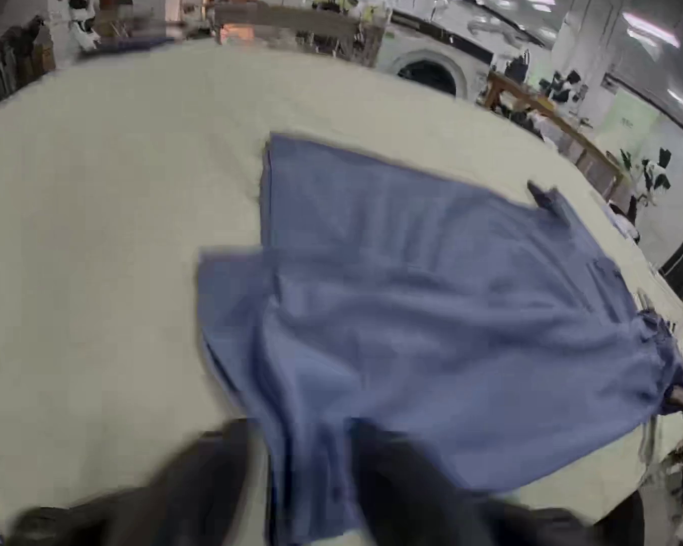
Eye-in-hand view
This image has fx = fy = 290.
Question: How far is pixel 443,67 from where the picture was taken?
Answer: Roughly 1.219 m

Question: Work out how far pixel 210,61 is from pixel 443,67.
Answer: Roughly 1.259 m

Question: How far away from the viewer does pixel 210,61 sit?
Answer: Roughly 0.490 m

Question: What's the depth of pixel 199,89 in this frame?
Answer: Roughly 0.346 m

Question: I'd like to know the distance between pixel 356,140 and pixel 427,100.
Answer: Roughly 0.504 m

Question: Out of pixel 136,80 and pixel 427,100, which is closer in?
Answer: Pixel 136,80

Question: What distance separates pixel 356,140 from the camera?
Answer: Roughly 0.339 m

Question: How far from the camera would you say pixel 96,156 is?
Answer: Roughly 0.202 m

